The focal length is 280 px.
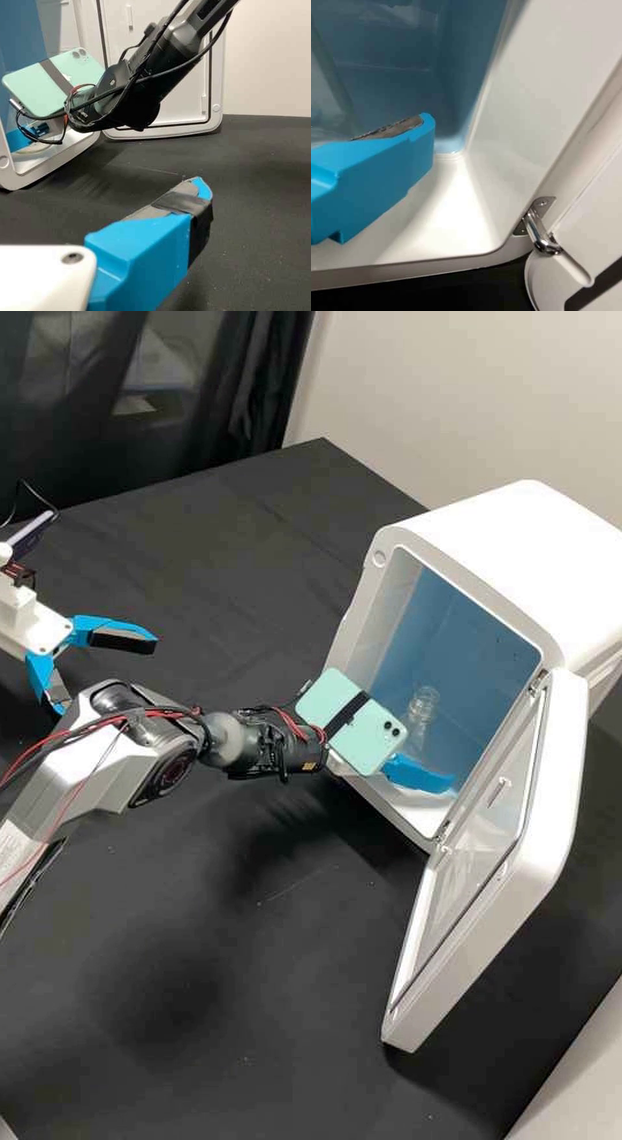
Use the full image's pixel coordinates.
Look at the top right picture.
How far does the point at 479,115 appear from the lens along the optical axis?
0.193 m

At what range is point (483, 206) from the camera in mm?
181

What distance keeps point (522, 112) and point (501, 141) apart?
2.5 centimetres

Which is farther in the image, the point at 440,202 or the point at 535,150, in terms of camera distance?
the point at 440,202

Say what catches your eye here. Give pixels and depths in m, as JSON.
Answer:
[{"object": "small metal hinge", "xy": [539, 232], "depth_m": 0.148}]

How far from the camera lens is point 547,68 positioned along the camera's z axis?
0.129 meters

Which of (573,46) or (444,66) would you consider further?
(444,66)

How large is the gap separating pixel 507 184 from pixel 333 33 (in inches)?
8.18

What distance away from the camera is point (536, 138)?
13.6 centimetres

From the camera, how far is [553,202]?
0.468ft

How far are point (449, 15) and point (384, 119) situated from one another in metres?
0.109

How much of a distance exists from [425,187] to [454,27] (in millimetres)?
138

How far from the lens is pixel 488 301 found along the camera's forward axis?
17.6 cm

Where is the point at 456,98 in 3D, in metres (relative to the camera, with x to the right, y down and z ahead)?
(-0.008, -0.047, 0.231)

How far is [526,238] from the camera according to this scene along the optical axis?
0.164 m

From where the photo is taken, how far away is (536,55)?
0.137m

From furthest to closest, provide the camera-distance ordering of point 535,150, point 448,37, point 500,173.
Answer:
point 448,37
point 500,173
point 535,150

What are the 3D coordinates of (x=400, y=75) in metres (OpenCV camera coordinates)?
(-0.063, -0.077, 0.267)
